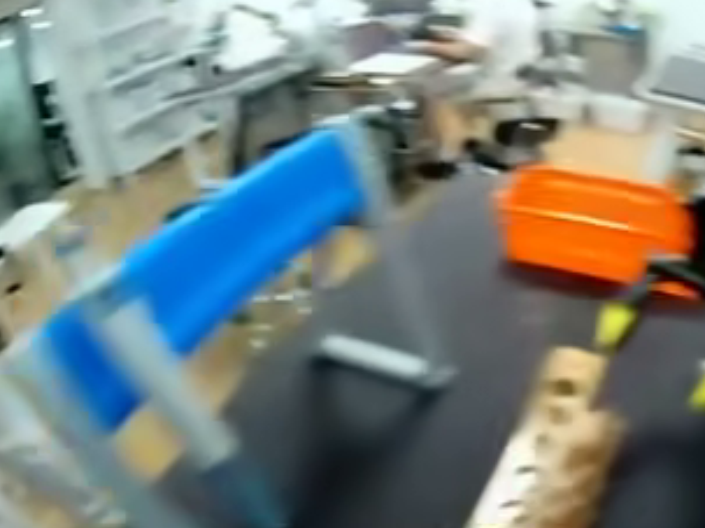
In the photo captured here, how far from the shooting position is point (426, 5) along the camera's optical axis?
4892mm

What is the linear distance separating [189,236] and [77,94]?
15.742ft

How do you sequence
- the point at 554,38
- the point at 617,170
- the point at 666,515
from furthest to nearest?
1. the point at 554,38
2. the point at 617,170
3. the point at 666,515

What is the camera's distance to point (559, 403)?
0.336 m

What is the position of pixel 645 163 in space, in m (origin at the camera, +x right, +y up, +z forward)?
(1.744, 0.696, 2.627)

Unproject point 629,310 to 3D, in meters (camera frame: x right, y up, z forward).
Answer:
(0.217, -0.031, 0.347)

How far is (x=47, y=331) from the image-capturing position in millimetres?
218

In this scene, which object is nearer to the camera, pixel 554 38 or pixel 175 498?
pixel 175 498

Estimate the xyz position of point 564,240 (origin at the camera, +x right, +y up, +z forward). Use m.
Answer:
(0.266, 0.036, 0.590)

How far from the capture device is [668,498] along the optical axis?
1.043 feet

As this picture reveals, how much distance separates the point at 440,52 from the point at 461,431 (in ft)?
7.437

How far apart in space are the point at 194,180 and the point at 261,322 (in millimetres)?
2061

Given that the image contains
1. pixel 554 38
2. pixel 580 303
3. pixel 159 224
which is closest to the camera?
pixel 580 303

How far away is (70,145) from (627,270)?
5.660 m

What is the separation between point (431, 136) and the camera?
2796 mm

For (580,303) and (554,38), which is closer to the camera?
(580,303)

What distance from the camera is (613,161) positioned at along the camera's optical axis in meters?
2.707

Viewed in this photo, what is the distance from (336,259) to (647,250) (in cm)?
180.7

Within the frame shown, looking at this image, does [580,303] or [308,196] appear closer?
[308,196]

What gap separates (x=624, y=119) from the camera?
3.100 meters

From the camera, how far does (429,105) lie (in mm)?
2667

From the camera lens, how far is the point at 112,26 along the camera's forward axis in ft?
12.443

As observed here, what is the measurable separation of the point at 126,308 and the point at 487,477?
0.323 metres
